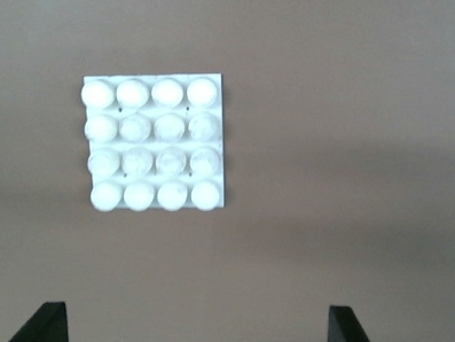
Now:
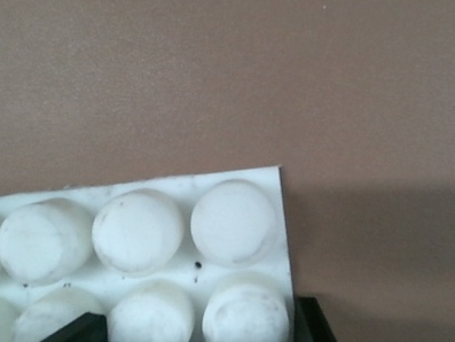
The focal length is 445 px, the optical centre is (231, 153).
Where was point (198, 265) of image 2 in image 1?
[188, 108]
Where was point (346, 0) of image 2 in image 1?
[252, 11]
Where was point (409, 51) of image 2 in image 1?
[274, 33]
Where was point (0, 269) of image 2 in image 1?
[112, 104]
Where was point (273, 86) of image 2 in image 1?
[221, 42]
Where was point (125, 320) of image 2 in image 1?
[161, 123]
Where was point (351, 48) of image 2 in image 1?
[252, 30]
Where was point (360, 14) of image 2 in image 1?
[257, 17]
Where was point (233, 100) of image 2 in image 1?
[205, 46]
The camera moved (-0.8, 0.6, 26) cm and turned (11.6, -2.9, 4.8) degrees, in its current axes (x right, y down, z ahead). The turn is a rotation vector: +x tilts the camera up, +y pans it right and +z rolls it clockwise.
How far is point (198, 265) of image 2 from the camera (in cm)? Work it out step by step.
Match in image 1: (188, 108)
Lens distortion: small
Corrected for the turn = (188, 108) rotated by (-11.6, 2.9, -4.8) degrees = (211, 201)
Shift in y = 201 - 265 = -64 px
Pixels from centre = 201 - 153 = 48 px
Depth = (focal length * move down - pixels from centre * move ahead) / shift = (445 * 0.6 - 48 * 26) / (-64) = (267 - 1248) / (-64) = -981 / (-64) = 15.3 cm
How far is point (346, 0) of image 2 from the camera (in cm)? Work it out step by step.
Match in image 1: (252, 11)
Lens distortion: small
Corrected for the turn = (252, 11) rotated by (-11.6, 2.9, -4.8) degrees = (266, 103)
Shift in y = 103 - 0 = 103 px
Pixels from centre = 103 - 153 = -50 px
Depth = (focal length * move down - pixels from centre * move ahead) / shift = (445 * 0.6 - (-50) * 26) / 103 = (267 - (-1300)) / 103 = 1567 / 103 = 15.2 cm
